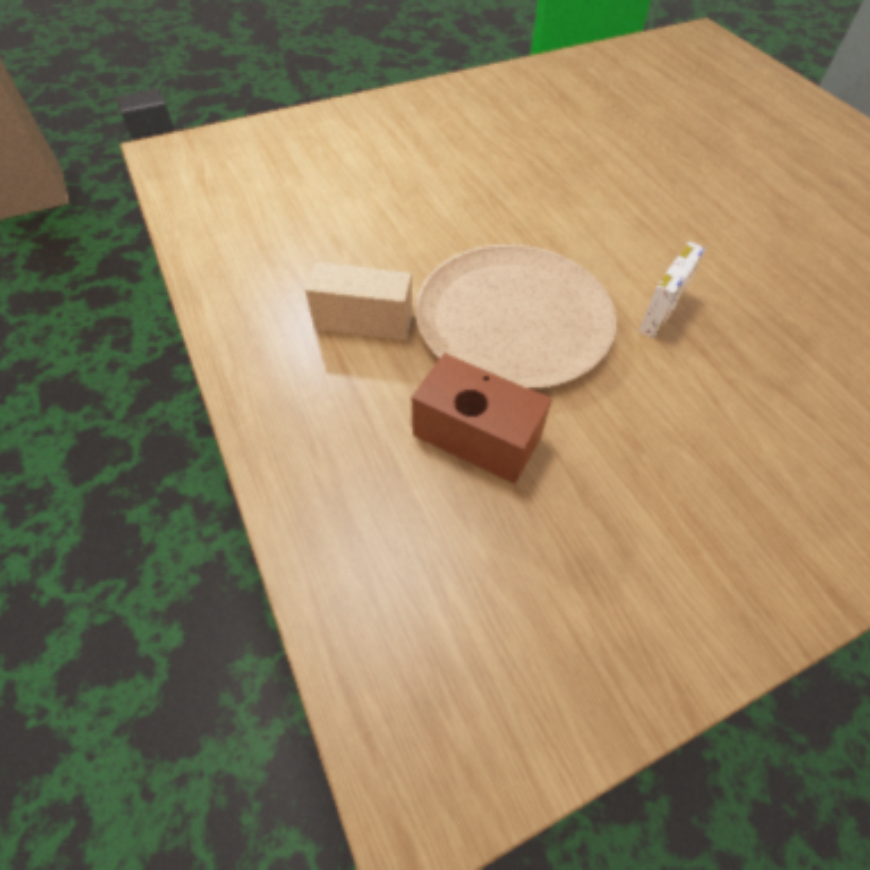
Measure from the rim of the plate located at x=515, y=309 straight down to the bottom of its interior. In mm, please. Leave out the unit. 14
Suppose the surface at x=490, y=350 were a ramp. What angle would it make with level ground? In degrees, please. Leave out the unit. 0
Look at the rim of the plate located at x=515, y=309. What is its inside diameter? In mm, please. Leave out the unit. 236
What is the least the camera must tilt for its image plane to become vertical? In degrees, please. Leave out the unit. 56
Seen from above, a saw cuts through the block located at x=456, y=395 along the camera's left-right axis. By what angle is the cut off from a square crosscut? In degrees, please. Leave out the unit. 61
